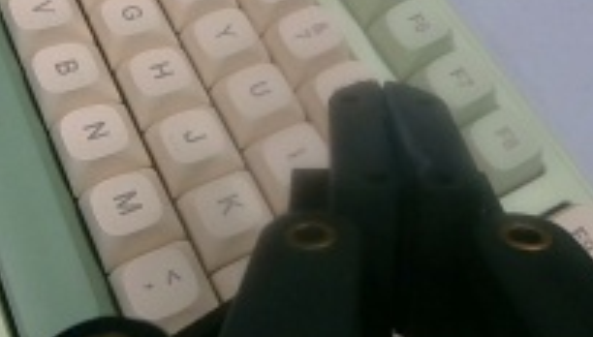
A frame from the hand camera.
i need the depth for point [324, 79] 6.0 inches
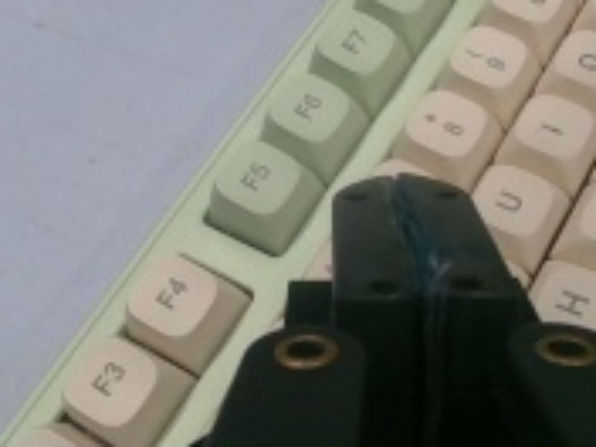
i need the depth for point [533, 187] 5.4 inches
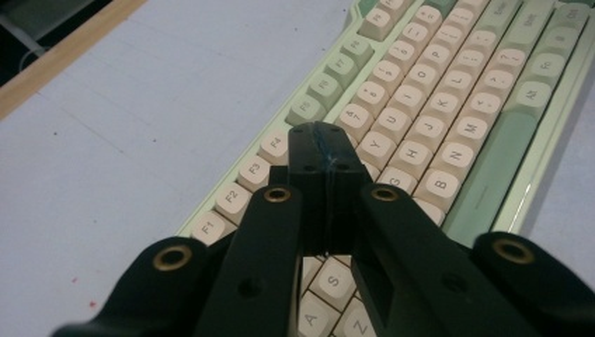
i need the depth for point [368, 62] 7.7 inches
